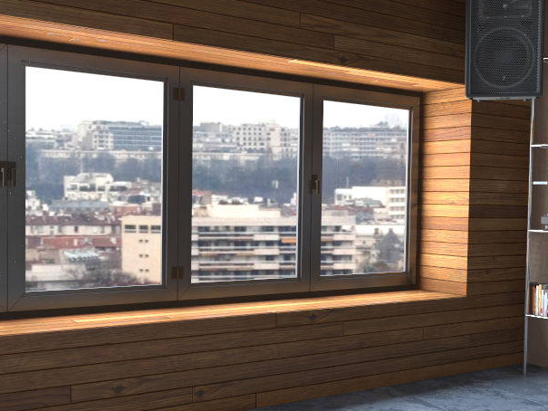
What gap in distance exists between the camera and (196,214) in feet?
15.6

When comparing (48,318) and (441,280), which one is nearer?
(48,318)

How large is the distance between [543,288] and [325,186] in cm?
162

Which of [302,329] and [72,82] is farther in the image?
[302,329]

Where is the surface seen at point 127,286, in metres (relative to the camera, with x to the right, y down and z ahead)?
(-0.82, 0.45, 4.50)

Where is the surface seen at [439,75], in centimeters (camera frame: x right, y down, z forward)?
(108, -84, 521)

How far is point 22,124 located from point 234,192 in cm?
131

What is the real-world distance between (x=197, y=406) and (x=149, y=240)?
0.98 m

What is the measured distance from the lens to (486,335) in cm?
552

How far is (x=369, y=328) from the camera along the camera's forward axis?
4903 mm

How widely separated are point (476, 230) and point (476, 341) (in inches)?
30.4

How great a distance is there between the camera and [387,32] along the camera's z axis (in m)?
4.94

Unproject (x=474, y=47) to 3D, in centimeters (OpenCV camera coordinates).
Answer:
(121, -96, 486)

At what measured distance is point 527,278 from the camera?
5320 mm

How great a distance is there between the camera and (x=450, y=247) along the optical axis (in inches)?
217

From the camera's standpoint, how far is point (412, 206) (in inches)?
225

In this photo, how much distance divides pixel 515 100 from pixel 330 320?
2190 mm

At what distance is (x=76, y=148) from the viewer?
4.34 m

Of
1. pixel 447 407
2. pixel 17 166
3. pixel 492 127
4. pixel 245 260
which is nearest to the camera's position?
pixel 17 166

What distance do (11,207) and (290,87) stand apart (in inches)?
74.2

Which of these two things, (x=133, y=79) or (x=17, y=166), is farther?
(x=133, y=79)

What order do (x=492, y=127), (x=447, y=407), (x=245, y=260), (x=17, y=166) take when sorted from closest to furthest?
(x=17, y=166), (x=447, y=407), (x=245, y=260), (x=492, y=127)

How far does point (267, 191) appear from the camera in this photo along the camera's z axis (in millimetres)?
5034
